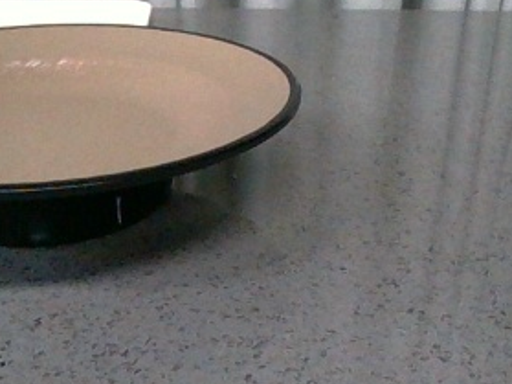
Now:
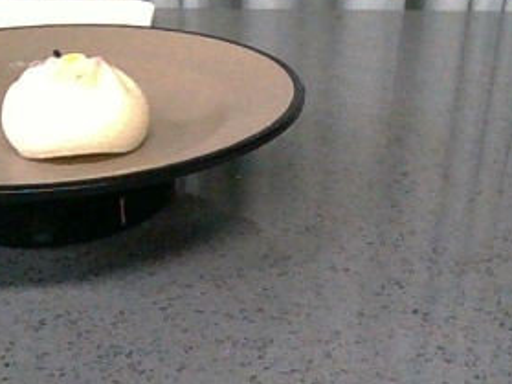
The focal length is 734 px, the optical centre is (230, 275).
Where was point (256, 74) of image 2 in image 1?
[252, 73]
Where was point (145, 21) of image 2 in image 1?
[143, 20]
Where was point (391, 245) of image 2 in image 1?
[387, 244]
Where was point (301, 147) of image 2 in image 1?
[298, 147]
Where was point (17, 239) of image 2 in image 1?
[13, 239]
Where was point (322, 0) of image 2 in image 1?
[319, 0]
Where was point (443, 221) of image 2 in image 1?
[439, 220]
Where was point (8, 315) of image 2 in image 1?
[4, 314]
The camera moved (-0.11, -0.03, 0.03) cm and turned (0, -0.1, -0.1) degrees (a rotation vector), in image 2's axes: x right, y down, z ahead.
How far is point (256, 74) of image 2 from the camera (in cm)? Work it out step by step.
Match in image 1: (252, 73)
Lens distortion: small
Corrected for the turn = (252, 73) rotated by (0, 0.1, 0.1) degrees = (254, 73)
Disparity in x = 254 - 256 = -2 px, too small to triangulate
Estimated depth ≈ 34.2 cm
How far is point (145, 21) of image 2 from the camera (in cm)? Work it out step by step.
Match in image 1: (143, 20)
Lens distortion: small
Corrected for the turn = (143, 20) rotated by (0, 0.1, 0.1) degrees = (145, 20)
Disparity in y = 20 - 21 = -1 px, too small to triangulate
Estimated depth ≈ 60.7 cm
